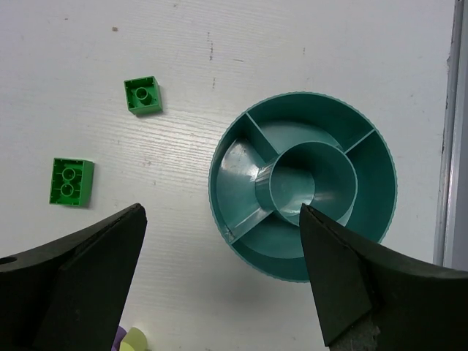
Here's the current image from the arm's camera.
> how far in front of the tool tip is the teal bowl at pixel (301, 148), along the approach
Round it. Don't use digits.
Seven centimetres.
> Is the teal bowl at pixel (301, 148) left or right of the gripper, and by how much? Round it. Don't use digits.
Right by six centimetres.
